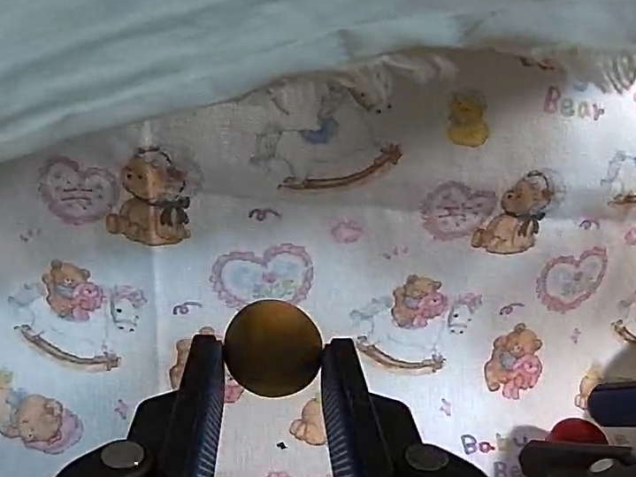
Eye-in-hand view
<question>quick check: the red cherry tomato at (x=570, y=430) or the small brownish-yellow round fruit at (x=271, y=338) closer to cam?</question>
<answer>small brownish-yellow round fruit</answer>
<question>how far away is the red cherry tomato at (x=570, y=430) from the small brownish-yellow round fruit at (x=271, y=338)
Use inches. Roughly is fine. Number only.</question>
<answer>6</answer>
